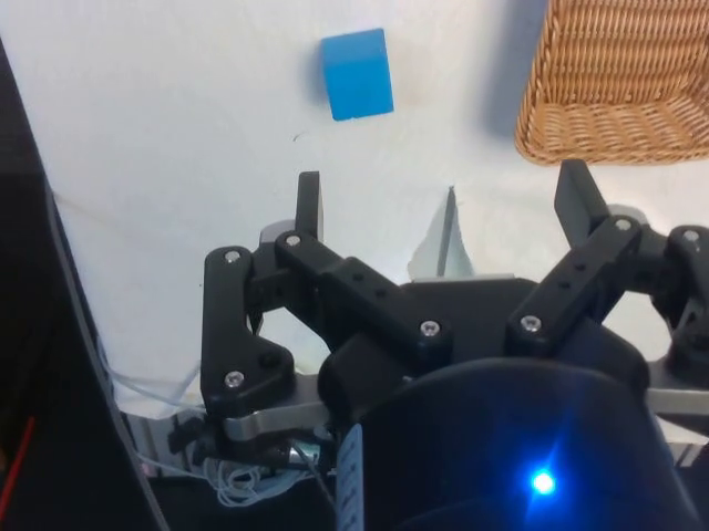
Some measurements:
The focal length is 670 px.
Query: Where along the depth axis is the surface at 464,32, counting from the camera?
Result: 549 millimetres
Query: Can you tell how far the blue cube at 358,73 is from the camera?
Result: 516 millimetres
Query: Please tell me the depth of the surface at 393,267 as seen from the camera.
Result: 715 millimetres
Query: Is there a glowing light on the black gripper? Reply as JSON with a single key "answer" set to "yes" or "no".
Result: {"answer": "yes"}
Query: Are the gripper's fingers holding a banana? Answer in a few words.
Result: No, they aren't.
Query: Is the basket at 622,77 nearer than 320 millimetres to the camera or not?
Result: No
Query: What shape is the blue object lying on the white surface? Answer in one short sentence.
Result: It is shaped like a cube.
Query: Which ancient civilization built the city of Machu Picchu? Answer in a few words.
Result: The Inca
